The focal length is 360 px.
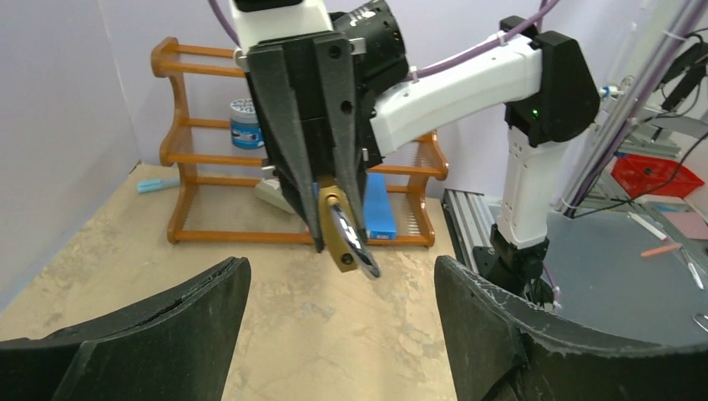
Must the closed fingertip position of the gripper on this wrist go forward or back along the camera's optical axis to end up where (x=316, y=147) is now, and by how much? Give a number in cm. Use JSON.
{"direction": "forward", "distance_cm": 8.3}

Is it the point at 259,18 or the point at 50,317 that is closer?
the point at 259,18

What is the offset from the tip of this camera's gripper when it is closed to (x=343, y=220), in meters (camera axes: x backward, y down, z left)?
(-0.033, -0.017, 0.000)

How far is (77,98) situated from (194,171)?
22.7 centimetres

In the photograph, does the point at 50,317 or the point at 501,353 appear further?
the point at 50,317

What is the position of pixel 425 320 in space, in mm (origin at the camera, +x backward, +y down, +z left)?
(-592, 192, -109)

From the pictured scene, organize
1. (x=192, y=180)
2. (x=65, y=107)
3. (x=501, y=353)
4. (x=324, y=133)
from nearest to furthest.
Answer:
(x=501, y=353) → (x=324, y=133) → (x=65, y=107) → (x=192, y=180)

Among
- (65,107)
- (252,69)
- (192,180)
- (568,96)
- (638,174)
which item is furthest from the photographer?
(638,174)

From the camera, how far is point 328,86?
0.214 meters

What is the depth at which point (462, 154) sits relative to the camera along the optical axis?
839mm

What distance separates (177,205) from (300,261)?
10.03 inches

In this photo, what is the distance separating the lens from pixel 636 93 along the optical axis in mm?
706

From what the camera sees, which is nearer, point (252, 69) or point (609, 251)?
point (252, 69)

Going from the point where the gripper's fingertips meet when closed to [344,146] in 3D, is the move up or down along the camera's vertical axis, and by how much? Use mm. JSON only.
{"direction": "up", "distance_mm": 59}

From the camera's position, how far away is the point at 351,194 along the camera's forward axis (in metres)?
0.208

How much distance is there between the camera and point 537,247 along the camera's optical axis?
1.780 feet

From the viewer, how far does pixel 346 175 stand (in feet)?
0.688

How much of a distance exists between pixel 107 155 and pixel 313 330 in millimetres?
544

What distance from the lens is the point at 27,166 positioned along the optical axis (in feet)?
1.725

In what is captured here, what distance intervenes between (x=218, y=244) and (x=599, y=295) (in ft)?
2.381

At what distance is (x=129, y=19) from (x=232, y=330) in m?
0.767

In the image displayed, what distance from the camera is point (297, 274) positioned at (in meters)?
0.628

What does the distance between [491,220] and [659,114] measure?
404 millimetres

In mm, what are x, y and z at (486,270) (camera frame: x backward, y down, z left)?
(-678, 125, -240)

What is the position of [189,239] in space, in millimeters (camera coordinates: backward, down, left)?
(-641, 63, 304)

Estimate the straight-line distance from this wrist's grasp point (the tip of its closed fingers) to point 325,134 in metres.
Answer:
0.109

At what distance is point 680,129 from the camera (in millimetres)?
737
